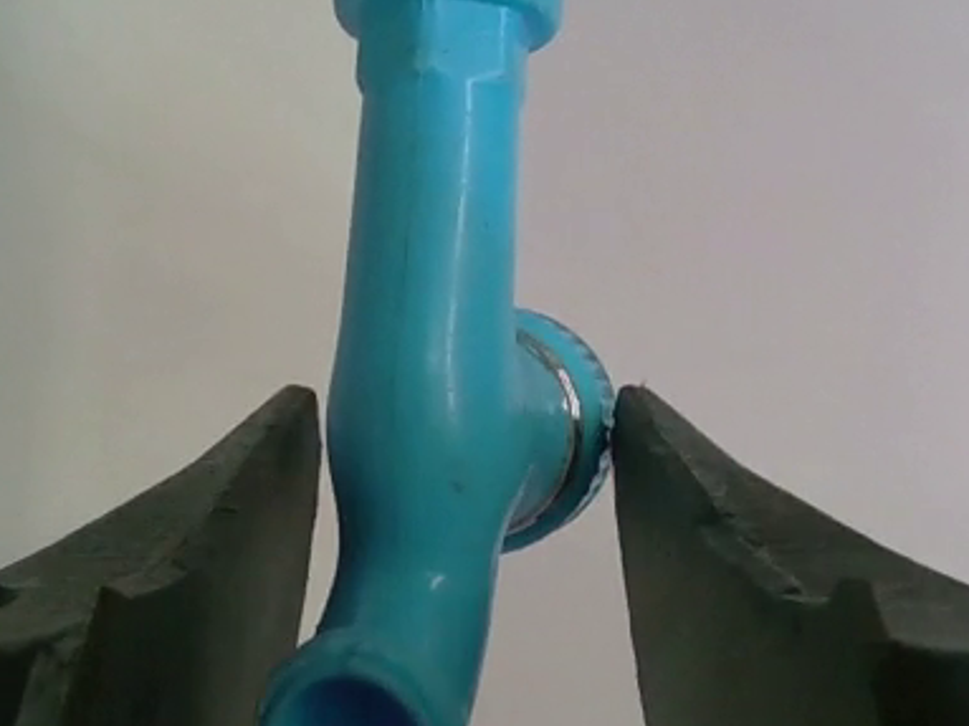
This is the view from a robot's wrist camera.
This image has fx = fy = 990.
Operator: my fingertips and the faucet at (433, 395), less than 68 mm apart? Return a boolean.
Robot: true
